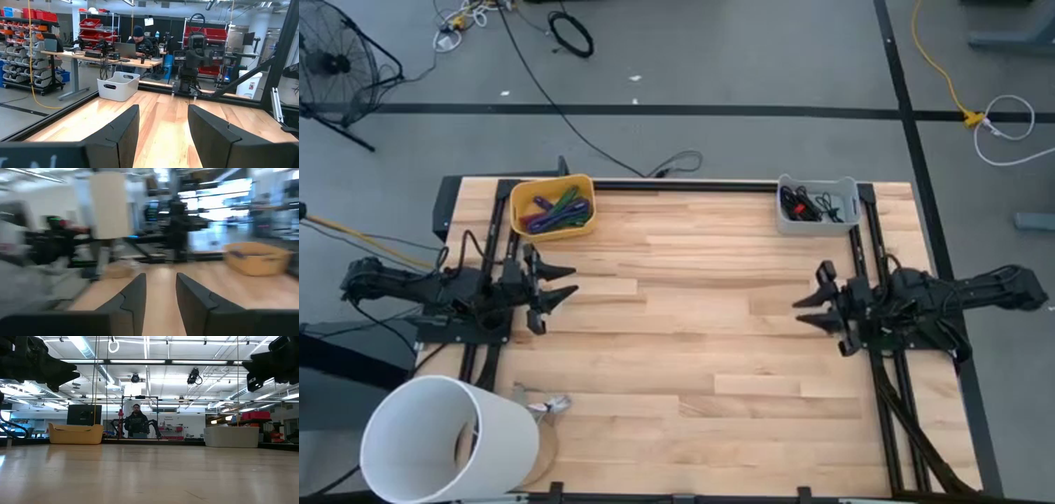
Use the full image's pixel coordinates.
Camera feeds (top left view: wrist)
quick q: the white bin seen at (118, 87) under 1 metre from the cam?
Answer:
Yes.
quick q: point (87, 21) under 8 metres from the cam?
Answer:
Yes.
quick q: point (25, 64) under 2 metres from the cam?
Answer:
No.
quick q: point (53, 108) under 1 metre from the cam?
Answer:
No.
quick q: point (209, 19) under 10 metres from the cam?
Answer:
Yes.
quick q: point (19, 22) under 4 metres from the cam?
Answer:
Yes.
